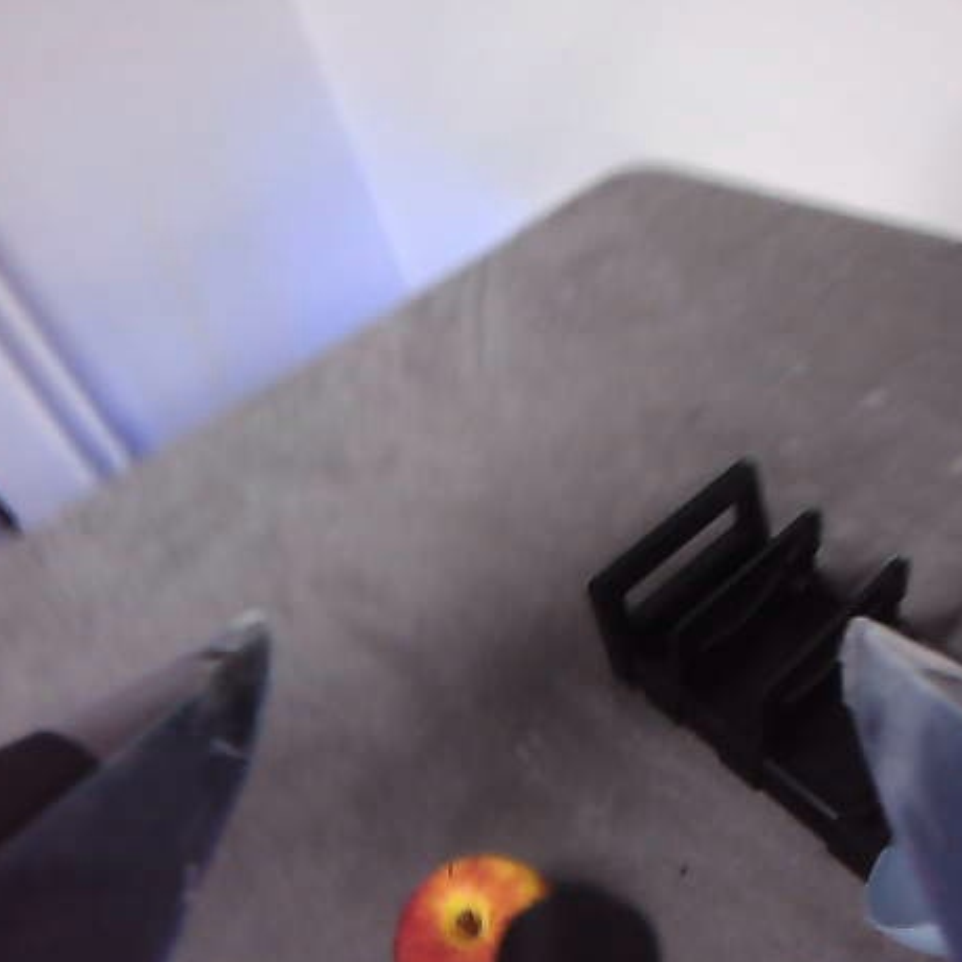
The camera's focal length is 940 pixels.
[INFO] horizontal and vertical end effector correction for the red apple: 4 centimetres left / 24 centimetres down
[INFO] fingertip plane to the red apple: 18 centimetres
